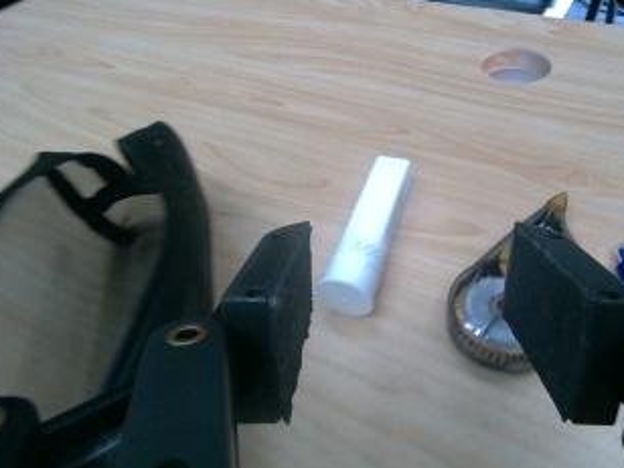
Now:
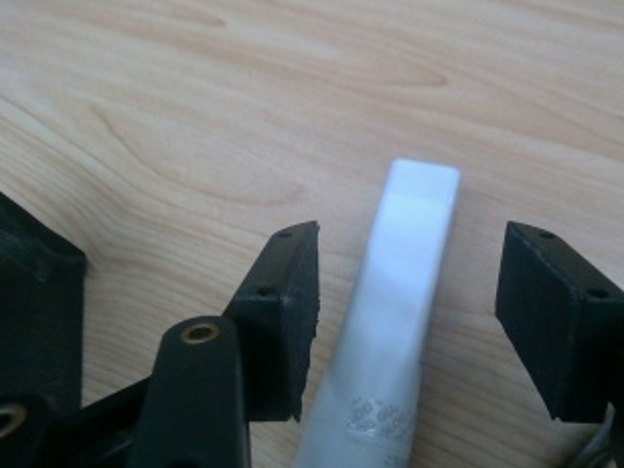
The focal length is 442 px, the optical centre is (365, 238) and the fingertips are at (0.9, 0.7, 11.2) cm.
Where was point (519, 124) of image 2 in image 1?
[446, 150]
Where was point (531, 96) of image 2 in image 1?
[454, 138]
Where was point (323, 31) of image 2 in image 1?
[340, 108]
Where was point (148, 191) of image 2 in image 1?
[240, 182]
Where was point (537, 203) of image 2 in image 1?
[454, 186]
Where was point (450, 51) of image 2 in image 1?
[411, 118]
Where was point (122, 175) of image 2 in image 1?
[225, 175]
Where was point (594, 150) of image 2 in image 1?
[485, 162]
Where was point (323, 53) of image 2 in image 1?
[340, 118]
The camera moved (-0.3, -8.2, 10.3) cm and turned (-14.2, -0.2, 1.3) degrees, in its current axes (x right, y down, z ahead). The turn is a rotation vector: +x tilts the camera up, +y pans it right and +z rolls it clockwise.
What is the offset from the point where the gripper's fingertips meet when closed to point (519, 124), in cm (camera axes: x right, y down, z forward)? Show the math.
Match in image 1: (446, 150)
Lens distortion: small
Corrected for the turn = (446, 150) rotated by (14.2, 0.2, -1.3) degrees = (451, 25)
Shift in y = 25 - 124 = -99 px
Pixels from centre = 25 - 238 = -213 px
Depth = (focal length * move down - pixels from centre * move ahead) / shift = (442 * (-8.2) - (-213) * 10.3) / (-99) = (-3624.4 - (-2193.9)) / (-99) = -1430.5 / (-99) = 14.4 cm
Right of the camera = (x - centre x) * depth / focal length = (519 - 365) * 14.4 / 442 = 5.0 cm
Down from the camera = (y - centre y) * depth / focal length = (124 - 238) * 14.4 / 442 = -3.7 cm
From the fingertips = (right, down, depth) - fingertips = (5.0, -3.7, 14.4) - (0.9, 0.7, 11.2) = (4.1, -4.4, 3.2) cm
If I closed now, would that point be between the fingertips? no
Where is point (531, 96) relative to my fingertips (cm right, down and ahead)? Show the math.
Match in image 1: (454, 138)
Lens distortion: small
Corrected for the turn = (454, 138) rotated by (14.2, 0.2, -1.3) degrees = (460, 11)
Shift in y = 11 - 96 = -85 px
Pixels from centre = 11 - 238 = -227 px
Depth = (focal length * move down - pixels from centre * move ahead) / shift = (442 * (-8.2) - (-227) * 10.3) / (-85) = (-3624.4 - (-2338.1)) / (-85) = -1286.3 / (-85) = 15.1 cm
Right of the camera = (x - centre x) * depth / focal length = (531 - 365) * 15.1 / 442 = 5.7 cm
Down from the camera = (y - centre y) * depth / focal length = (96 - 238) * 15.1 / 442 = -4.9 cm
From the fingertips = (right, down, depth) - fingertips = (5.7, -4.9, 15.1) - (0.9, 0.7, 11.2) = (4.8, -5.6, 3.9) cm
If I closed now, would that point be between the fingertips? no
